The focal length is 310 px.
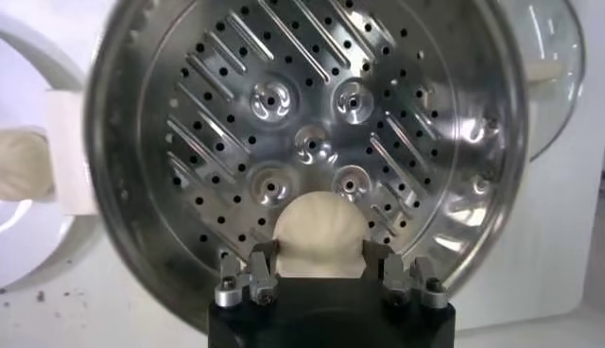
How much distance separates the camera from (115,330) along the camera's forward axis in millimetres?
414

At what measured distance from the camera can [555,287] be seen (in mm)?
549

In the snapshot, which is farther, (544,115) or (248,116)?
(544,115)

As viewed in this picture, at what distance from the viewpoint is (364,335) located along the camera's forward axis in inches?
4.89

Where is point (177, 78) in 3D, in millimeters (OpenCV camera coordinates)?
(-99, -74, 238)

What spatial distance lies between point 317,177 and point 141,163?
0.140 meters

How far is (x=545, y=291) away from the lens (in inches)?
21.50

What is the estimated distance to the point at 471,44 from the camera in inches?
9.47

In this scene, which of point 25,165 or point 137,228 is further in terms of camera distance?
point 25,165

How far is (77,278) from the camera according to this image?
1.291 ft

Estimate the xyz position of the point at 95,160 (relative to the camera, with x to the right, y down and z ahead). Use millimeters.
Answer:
(-125, -9, 181)

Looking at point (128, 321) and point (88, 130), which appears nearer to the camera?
point (88, 130)

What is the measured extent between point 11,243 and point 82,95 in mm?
307

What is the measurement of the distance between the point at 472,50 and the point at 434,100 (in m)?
0.051

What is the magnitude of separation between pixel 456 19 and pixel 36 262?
50.9 centimetres

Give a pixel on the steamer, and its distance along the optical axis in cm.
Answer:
(190, 113), 24.6 cm

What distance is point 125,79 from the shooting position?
19.6 cm

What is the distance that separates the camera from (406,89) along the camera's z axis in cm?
27.6

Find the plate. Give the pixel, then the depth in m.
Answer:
(19, 241), 0.365 m
